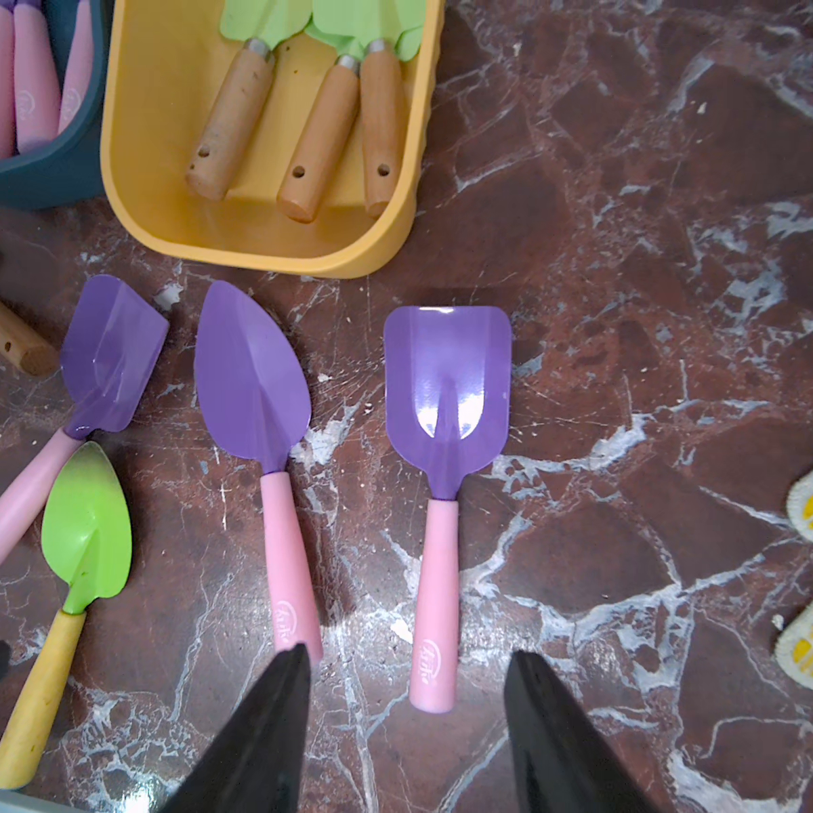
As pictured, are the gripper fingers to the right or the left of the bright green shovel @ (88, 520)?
Right.

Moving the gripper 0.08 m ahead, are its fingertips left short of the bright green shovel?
Yes.

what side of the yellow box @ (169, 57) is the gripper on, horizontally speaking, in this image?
Right.

